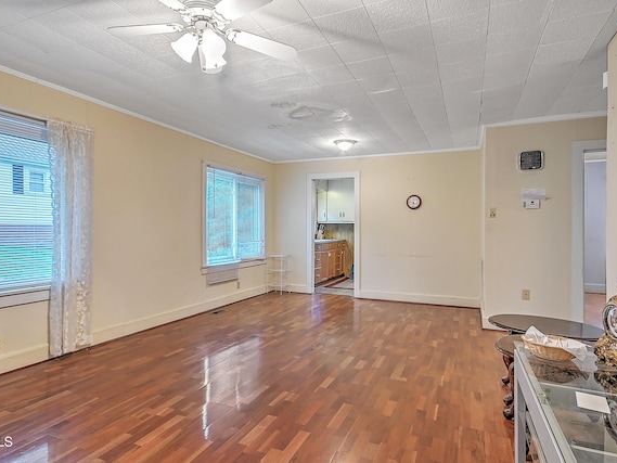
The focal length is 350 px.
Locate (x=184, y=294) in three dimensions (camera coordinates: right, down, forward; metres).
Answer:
(-1.62, 0.82, 4.57)

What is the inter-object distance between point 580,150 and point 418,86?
2162mm

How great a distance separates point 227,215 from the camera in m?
5.40

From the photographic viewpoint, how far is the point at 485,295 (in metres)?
4.29

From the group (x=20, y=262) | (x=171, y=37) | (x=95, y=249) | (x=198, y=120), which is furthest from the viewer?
(x=198, y=120)

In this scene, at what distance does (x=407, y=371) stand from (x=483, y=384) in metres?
0.56

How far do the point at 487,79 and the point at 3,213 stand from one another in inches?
159

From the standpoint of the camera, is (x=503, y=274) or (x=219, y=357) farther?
(x=503, y=274)

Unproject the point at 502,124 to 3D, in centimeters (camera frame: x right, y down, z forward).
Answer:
(225, -125, 413)

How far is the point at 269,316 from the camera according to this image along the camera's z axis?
15.6 ft

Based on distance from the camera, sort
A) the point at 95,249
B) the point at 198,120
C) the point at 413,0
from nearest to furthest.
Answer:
the point at 413,0 → the point at 95,249 → the point at 198,120

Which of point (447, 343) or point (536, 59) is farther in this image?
point (447, 343)

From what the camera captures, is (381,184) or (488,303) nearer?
(488,303)

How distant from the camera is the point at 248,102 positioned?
3438 millimetres

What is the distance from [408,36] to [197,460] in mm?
2708

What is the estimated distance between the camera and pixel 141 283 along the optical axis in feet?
12.9

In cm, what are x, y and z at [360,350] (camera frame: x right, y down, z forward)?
(51, 116, 344)

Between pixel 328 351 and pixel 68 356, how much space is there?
2379 millimetres

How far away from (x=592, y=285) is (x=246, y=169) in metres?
7.11

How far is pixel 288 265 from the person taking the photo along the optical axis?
6561 mm

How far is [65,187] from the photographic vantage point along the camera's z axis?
10.2 ft

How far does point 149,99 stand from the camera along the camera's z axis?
3378 mm

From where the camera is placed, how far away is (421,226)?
5.68 m
